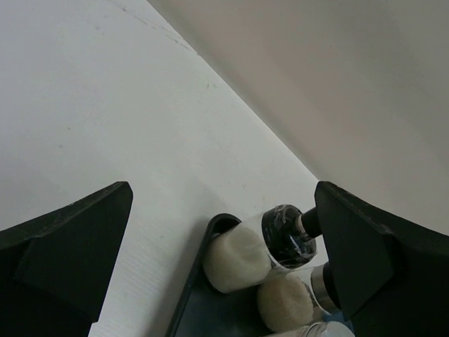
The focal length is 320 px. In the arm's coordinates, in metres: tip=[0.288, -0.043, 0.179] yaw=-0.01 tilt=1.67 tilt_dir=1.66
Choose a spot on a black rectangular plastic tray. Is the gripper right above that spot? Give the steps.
Black rectangular plastic tray: pixel (208, 317)
Spot straight below the gripper: (61, 294)
Error right in the image ≈ 0.141 m
Error up in the image ≈ 0.019 m, ignoring height (the point only appears below the landing spot because of the viewpoint)
Image right, in the arm's axes = (cos(yaw), sin(yaw)) = (cos(-0.01), sin(-0.01)) = (1.000, -0.010)
Image up, in the arm's axes = (-sin(yaw), cos(yaw)) = (0.010, 1.000)
Move = error right × image right + error up × image up = 0.141 × (1.000, -0.010) + 0.019 × (0.010, 1.000) = (0.141, 0.018) m
Goal = tip + move = (0.288, -0.043) + (0.141, 0.018) = (0.429, -0.025) m
Distance to move = √(0.141² + 0.018²) = 0.142 m
Lined up (within 0.02 m)? 0.142 ≥ 0.02, so no
